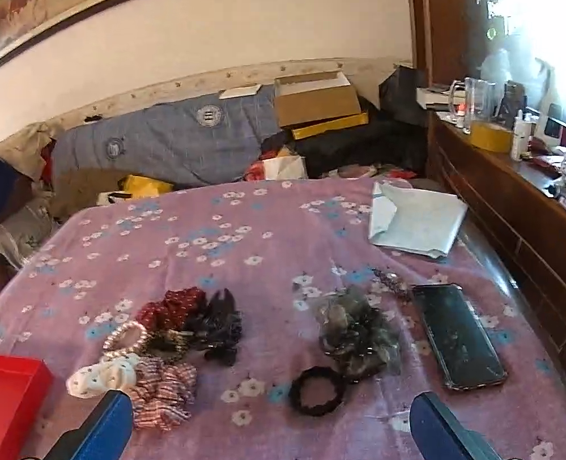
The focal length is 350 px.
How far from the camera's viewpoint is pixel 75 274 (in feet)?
1.784

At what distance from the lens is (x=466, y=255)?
473 mm

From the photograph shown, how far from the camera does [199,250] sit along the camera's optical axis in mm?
564

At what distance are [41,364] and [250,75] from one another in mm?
1767

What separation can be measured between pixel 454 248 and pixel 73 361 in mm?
566

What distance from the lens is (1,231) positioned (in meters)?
1.434

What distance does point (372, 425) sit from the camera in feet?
0.881

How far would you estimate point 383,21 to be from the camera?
159.7 centimetres

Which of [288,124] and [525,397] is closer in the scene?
[525,397]

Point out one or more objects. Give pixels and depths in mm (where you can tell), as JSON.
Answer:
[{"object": "hair tie", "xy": [318, 392]}, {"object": "plaid scrunchie", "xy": [165, 394], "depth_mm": 283}, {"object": "phone", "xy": [459, 337], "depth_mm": 338}]

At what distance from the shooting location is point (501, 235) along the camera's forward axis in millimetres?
642

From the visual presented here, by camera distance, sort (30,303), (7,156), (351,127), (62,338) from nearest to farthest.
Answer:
(62,338), (30,303), (351,127), (7,156)

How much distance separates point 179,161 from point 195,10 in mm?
903

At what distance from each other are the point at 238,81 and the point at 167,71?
43.1 centimetres

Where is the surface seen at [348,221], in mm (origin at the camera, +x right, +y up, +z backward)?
(112, 17, -595)

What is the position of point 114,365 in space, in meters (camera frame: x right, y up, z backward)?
(-0.166, -0.127, -0.293)

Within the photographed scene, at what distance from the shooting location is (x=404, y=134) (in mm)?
1347

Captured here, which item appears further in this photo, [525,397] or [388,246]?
[388,246]
